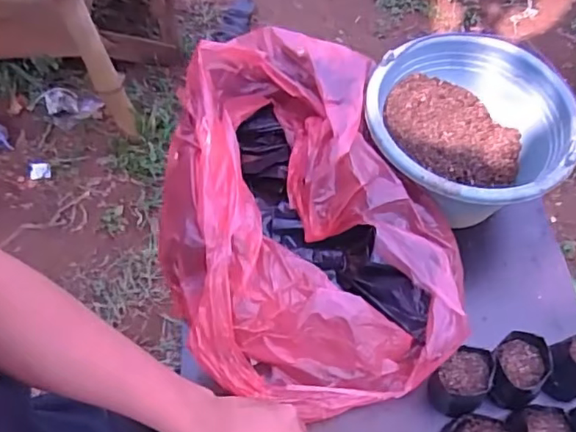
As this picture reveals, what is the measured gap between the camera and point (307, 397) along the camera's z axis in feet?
1.970

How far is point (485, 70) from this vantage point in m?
0.742

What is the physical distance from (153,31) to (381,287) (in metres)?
1.655

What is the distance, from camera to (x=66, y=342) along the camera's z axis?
400 millimetres

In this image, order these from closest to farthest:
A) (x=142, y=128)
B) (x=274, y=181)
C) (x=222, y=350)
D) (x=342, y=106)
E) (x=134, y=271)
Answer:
1. (x=222, y=350)
2. (x=342, y=106)
3. (x=274, y=181)
4. (x=134, y=271)
5. (x=142, y=128)

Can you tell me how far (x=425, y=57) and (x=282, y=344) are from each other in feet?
1.372

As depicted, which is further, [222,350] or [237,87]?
[237,87]

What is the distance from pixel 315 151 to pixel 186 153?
15.8 centimetres

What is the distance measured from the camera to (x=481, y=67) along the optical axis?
29.19 inches

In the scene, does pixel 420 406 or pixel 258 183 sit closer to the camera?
pixel 420 406

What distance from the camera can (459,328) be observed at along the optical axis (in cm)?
57.3

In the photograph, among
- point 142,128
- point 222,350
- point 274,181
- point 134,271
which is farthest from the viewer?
point 142,128

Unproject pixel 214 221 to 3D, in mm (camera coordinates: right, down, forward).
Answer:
(-75, 6, 584)

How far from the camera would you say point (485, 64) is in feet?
2.412

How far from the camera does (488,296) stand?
708 millimetres

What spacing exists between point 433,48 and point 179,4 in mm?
1598

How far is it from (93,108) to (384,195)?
4.560ft

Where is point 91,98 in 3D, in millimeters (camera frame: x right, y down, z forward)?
(-606, -367, 1783)

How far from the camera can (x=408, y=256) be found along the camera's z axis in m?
0.587

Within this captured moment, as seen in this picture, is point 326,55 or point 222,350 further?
point 326,55

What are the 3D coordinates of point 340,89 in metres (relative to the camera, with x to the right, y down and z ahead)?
(0.064, -0.152, 0.661)

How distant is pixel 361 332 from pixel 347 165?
184mm

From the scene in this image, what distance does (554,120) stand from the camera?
68.3cm
